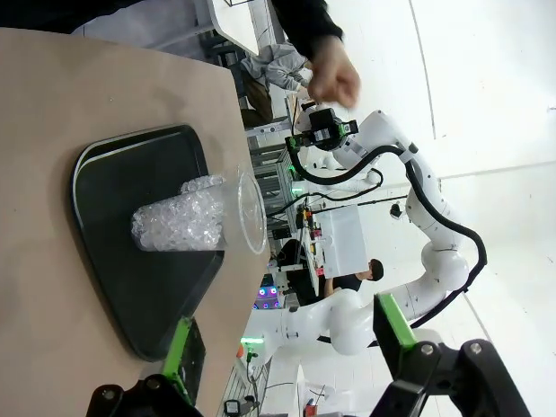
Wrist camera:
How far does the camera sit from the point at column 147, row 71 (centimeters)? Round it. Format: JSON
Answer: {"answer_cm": 44}
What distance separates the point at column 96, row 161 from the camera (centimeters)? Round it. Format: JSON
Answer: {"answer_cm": 32}
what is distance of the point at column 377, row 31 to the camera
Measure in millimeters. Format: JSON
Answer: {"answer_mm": 3209}
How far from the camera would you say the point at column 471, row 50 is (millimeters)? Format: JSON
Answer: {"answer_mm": 3021}
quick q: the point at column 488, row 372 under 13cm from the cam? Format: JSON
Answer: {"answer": true}
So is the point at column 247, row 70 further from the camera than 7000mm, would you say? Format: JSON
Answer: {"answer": false}
